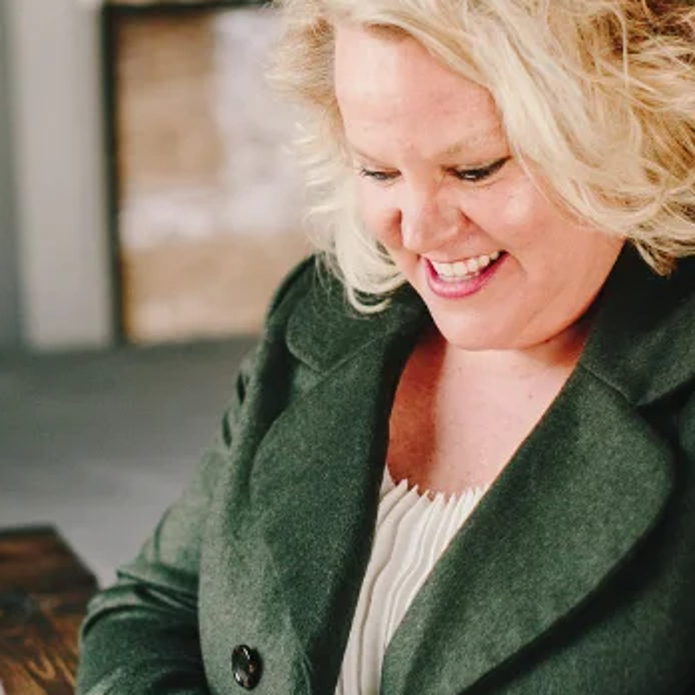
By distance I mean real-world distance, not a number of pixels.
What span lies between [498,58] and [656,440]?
1.00 feet

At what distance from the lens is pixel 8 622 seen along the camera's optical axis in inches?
93.8

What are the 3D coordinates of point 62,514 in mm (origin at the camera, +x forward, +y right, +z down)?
(4220, -660, 386)

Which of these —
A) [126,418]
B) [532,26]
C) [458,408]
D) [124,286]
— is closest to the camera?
[532,26]

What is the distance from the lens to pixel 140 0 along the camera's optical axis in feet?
19.1

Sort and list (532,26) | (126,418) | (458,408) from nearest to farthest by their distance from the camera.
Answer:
1. (532,26)
2. (458,408)
3. (126,418)

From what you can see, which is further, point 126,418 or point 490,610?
point 126,418

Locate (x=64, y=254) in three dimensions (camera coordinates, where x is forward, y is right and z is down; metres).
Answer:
(5.80, -0.89, -0.29)

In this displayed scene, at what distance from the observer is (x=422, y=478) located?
5.23ft

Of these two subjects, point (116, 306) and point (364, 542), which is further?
point (116, 306)

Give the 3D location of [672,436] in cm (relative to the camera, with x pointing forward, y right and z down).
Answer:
(137, 24, 7)

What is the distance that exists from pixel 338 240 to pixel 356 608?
1.23 ft

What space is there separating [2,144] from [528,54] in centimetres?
454

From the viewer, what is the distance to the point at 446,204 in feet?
4.56

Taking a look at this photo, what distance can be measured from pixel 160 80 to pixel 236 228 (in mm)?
539

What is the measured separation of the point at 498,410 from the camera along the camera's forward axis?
1587 mm

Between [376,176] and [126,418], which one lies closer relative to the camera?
[376,176]

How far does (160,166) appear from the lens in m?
5.92

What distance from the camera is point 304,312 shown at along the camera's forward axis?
172 cm

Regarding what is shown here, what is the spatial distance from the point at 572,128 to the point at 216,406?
12.6 feet

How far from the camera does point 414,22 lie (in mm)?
1330

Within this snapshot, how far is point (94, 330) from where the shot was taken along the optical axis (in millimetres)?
5926

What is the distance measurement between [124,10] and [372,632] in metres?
4.58
